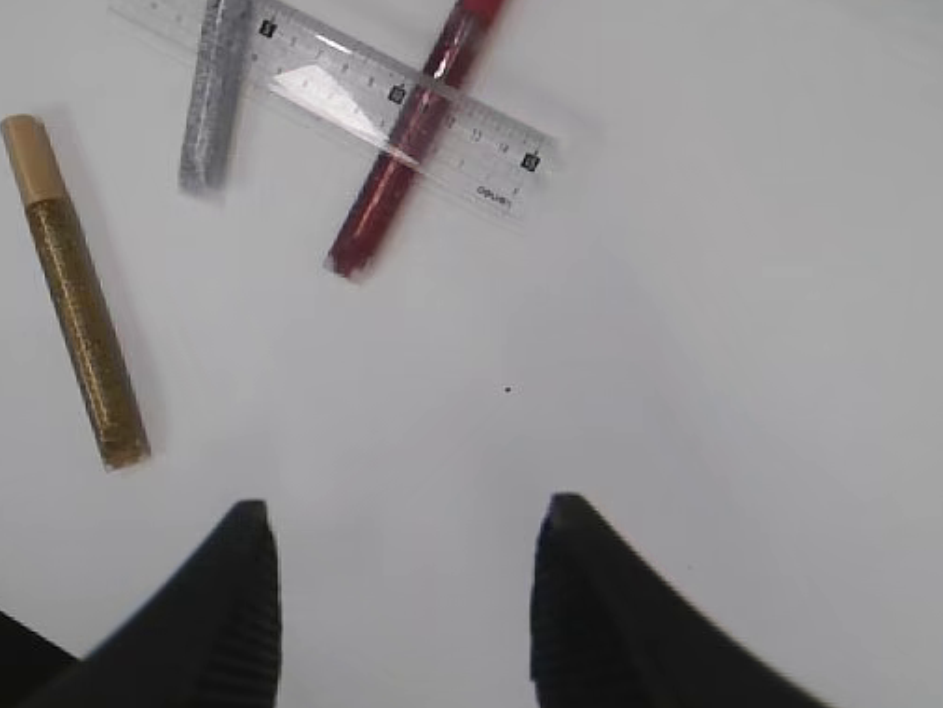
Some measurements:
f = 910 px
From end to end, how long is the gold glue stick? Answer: 130 mm
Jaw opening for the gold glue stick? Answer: 16 mm
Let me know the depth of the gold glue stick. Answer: 323 mm
